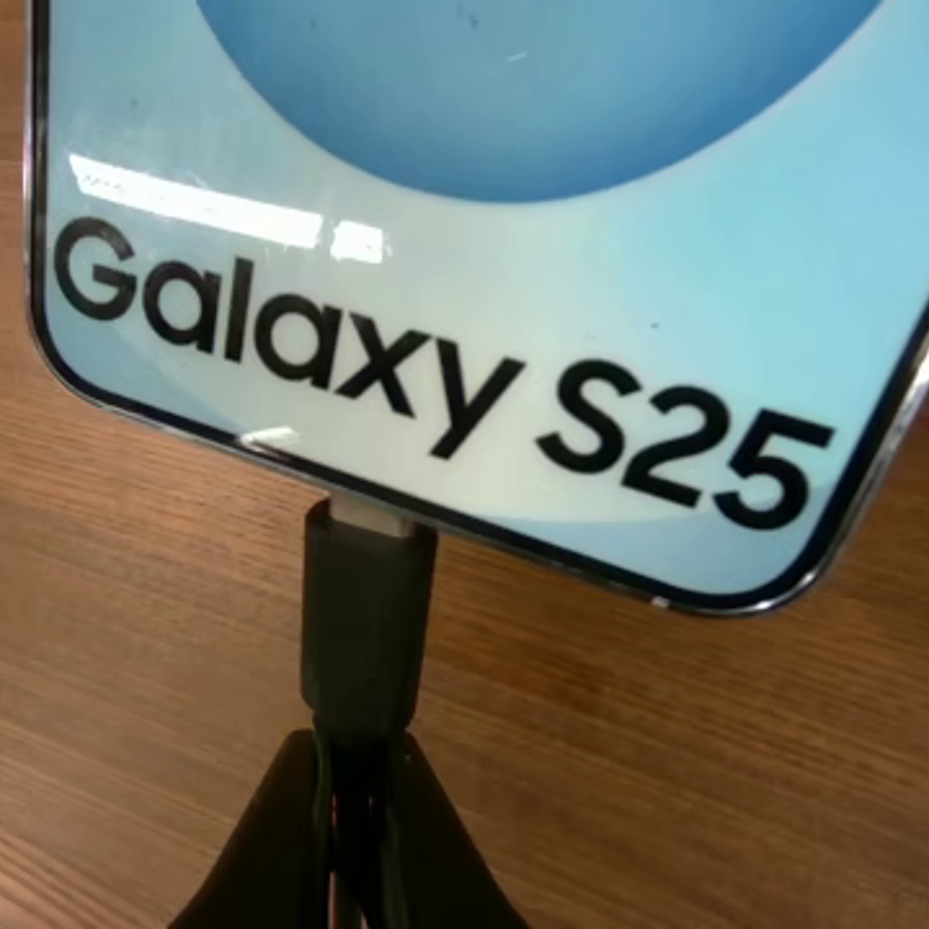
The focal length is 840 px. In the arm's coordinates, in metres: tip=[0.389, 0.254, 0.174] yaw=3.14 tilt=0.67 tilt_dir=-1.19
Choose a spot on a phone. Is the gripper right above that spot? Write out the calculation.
Phone: pixel (530, 259)
Where the gripper would land: (517, 674)
Gap right in the picture ~ 0.025 m
Gap up in the picture ~ 0.042 m
Picture right, in the arm's axes = (cos(yaw), sin(yaw)) = (cos(3.14), sin(3.14)) = (-1.000, 0.002)
Picture up, in the arm's axes = (-sin(yaw), cos(yaw)) = (-0.002, -1.000)
Move = gap right * picture right + gap up * picture up = 0.025 * (-1.000, 0.002) + 0.042 * (-0.002, -1.000) = (-0.025, -0.042) m
New position = tip + move = (0.389, 0.254) + (-0.025, -0.042) = (0.364, 0.212) m
Length of the move = sqrt((-0.025)**2 + (-0.042)**2) = 0.049 m
Lined up (within 0.02 m)? 0.049 >= 0.02, so no
